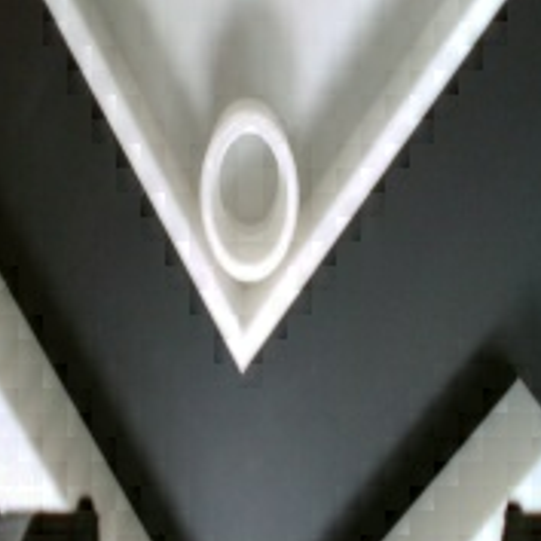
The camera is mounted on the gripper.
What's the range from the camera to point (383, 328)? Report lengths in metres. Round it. It's roughly 0.20 metres from the lens.
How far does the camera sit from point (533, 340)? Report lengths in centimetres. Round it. It's about 20 centimetres away.
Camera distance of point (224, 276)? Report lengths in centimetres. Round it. Close to 16 centimetres.
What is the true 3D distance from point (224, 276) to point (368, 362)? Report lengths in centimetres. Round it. Straight line: 7 centimetres.
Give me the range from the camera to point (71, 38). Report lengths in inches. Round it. Depth: 6 inches.
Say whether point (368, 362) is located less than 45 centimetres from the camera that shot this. Yep
